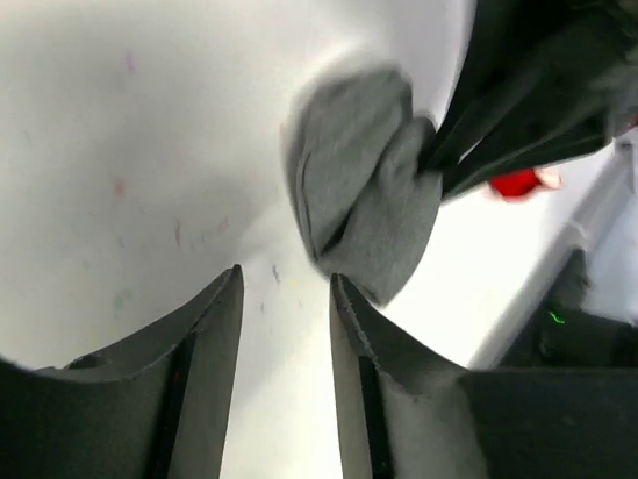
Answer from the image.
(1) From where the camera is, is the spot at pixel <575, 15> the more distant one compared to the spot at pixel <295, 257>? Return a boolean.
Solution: false
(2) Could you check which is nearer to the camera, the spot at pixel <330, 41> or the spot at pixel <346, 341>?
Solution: the spot at pixel <346, 341>
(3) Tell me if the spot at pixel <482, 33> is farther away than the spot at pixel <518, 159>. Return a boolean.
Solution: false
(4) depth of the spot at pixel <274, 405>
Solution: 8.5in
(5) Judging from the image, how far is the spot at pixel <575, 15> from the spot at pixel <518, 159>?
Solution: 3.3in
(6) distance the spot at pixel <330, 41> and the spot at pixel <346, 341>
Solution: 6.3in
